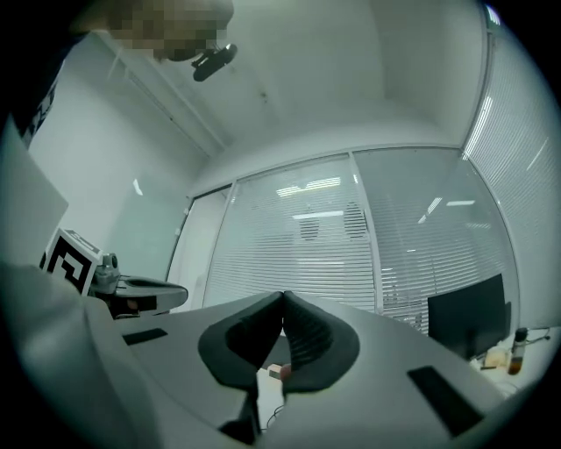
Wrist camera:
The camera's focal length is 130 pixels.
Let me know the depth of the spot at (229, 183).
[A] 7.4 ft [B] 5.1 ft [C] 3.5 ft

B

Let me know the depth of the spot at (222, 130).
[A] 6.7 ft [B] 14.3 ft

A

Let me know the depth of the spot at (267, 217).
[A] 1.0 ft [B] 3.6 ft [C] 0.5 ft [D] 1.9 ft

B

Let me know the depth of the spot at (353, 123).
[A] 4.0 ft [B] 6.7 ft

A

